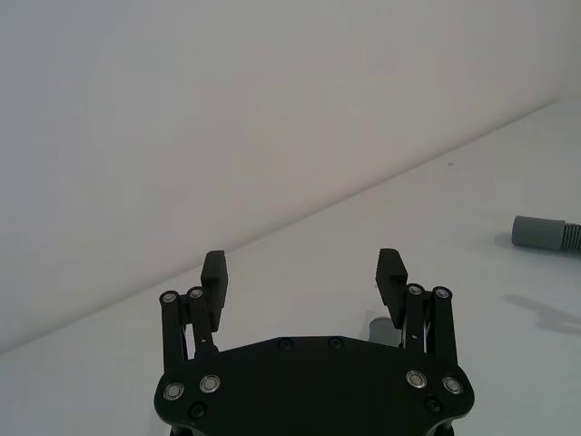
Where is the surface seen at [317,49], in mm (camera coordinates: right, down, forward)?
(31, -192, 402)

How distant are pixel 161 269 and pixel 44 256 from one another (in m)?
0.119

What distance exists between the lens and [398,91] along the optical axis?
0.497 meters

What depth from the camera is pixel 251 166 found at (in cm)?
42.4

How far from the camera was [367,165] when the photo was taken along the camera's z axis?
1.694 feet

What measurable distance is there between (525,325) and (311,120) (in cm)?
30.3

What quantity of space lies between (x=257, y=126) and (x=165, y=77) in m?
0.110

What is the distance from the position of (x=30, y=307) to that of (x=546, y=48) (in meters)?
0.884

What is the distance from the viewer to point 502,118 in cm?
65.3

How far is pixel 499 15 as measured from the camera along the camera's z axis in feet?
1.791

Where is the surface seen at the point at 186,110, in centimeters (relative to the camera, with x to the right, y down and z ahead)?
(-10.4, -11.0, 35.9)

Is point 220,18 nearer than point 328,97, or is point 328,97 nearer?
point 220,18

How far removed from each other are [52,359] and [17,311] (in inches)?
2.43

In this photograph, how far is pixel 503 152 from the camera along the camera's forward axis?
0.571 metres

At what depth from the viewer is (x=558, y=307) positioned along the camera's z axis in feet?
0.942

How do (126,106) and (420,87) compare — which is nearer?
(126,106)

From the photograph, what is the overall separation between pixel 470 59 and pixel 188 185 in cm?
47.3

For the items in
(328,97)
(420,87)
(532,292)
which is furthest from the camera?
(420,87)

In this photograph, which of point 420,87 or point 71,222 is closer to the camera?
point 71,222

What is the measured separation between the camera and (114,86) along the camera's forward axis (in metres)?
0.319

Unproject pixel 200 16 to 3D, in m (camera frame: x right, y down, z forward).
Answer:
(-0.083, -0.188, 0.329)

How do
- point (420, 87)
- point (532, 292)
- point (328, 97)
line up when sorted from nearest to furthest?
1. point (532, 292)
2. point (328, 97)
3. point (420, 87)

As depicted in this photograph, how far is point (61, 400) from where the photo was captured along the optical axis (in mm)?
312
